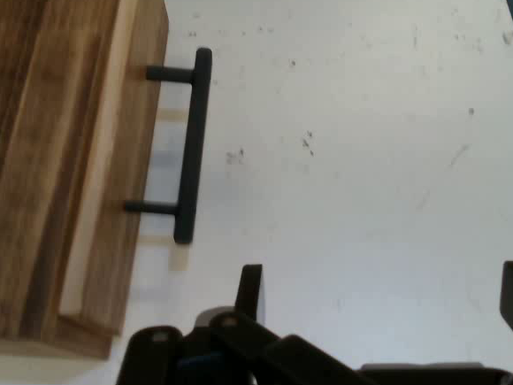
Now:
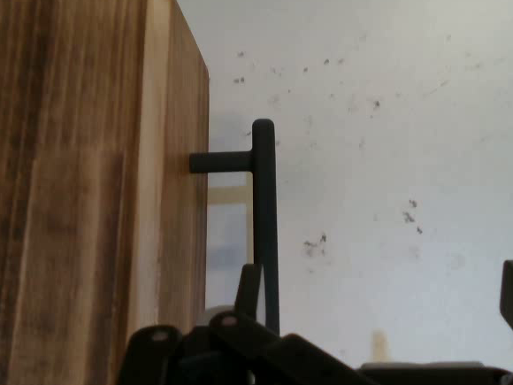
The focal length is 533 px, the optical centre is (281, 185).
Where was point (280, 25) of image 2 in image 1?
[228, 0]
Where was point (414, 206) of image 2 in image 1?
[310, 136]
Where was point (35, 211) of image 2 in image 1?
[35, 65]
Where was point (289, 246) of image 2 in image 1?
[215, 154]
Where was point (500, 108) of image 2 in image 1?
[380, 76]
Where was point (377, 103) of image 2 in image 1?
[293, 63]
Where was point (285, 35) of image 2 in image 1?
[231, 8]
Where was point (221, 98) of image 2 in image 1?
[176, 46]
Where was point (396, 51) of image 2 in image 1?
[312, 29]
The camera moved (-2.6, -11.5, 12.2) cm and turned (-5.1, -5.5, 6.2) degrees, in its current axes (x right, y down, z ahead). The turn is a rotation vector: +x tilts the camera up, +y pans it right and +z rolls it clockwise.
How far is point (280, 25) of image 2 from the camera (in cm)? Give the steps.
Match in image 1: (228, 0)
Lens distortion: small
Corrected for the turn = (228, 0) rotated by (5.1, 5.5, -6.2) degrees = (255, -49)
Parallax in y = -49 − 25 = -74 px
Pixels from centre = -49 − 185 = -234 px
Depth = (focal length × move down − pixels from centre × move ahead) ÷ parallax = (533 × (-11.5) − (-234) × 12.2) ÷ (-74) = (-6129.5 − (-2854.8)) ÷ (-74) = -3274.7 ÷ (-74) = 44.3 cm
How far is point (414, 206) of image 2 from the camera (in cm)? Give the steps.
Match in image 1: (310, 136)
Lens distortion: small
Corrected for the turn = (310, 136) rotated by (5.1, 5.5, -6.2) degrees = (354, 81)
Parallax in y = 81 − 206 = -125 px
Pixels from centre = 81 − 185 = -104 px
Depth = (focal length × move down − pixels from centre × move ahead) ÷ parallax = (533 × (-11.5) − (-104) × 12.2) ÷ (-125) = (-6129.5 − (-1268.8)) ÷ (-125) = -4860.7 ÷ (-125) = 38.9 cm
